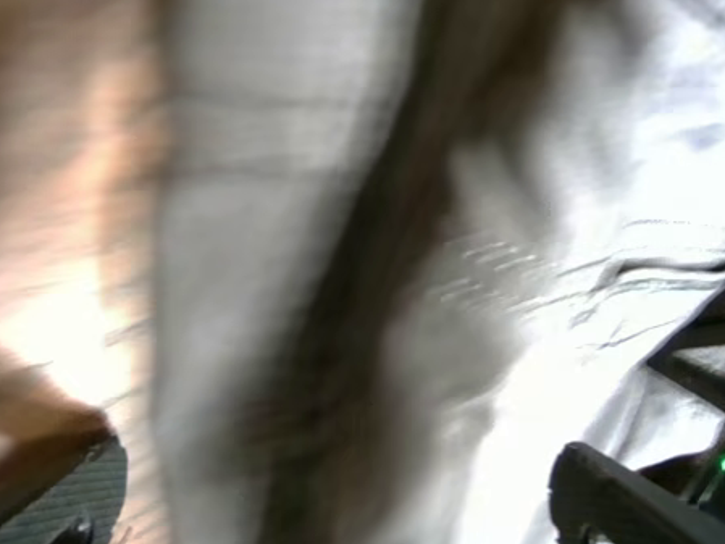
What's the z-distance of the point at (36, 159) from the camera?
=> 6.5 cm
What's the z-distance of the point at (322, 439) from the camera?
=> 12.8 cm
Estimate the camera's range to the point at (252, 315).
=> 9.9 cm
